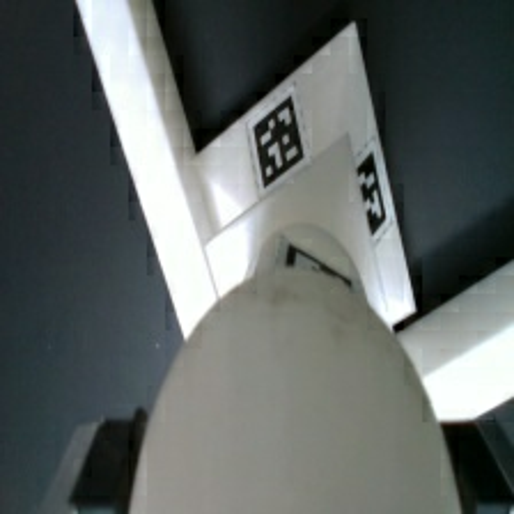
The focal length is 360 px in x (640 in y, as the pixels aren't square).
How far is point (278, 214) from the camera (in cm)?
12.8
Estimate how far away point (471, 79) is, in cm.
17.0
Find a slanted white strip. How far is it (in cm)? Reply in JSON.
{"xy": [125, 35], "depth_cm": 15.4}
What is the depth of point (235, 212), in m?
0.18
